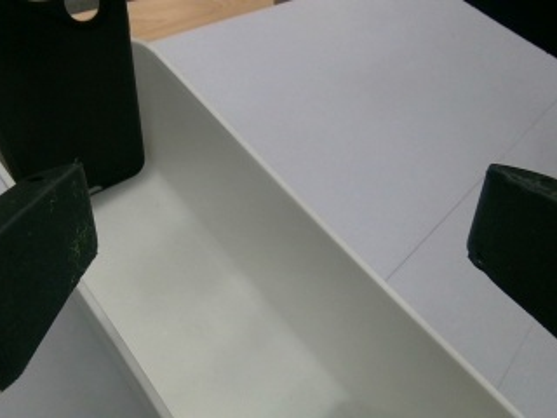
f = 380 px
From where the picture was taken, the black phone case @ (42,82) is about 17.9 centimetres away.
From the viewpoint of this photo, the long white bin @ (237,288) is 23.5 centimetres away.
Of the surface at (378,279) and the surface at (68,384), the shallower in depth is the surface at (378,279).
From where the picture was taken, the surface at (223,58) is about 36.8 centimetres away.
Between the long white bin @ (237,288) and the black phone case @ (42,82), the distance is 15.4 centimetres.
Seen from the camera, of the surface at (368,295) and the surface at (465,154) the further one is the surface at (465,154).
